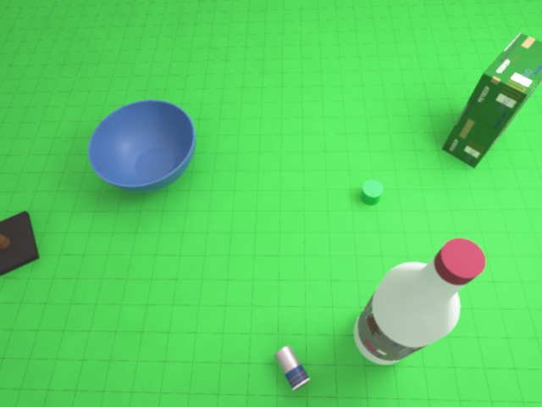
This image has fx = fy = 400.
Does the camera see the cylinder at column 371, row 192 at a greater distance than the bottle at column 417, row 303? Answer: yes
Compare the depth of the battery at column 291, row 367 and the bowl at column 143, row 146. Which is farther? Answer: I'd go with the bowl.
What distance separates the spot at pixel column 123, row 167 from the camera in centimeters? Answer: Looks like 68.6 centimeters.
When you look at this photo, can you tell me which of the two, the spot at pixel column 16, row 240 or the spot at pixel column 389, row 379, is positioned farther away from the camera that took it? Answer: The spot at pixel column 16, row 240 is further.
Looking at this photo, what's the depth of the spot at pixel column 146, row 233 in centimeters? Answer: 63.6 centimeters from the camera.
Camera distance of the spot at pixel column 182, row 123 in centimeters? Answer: Its depth is about 68.5 centimeters.
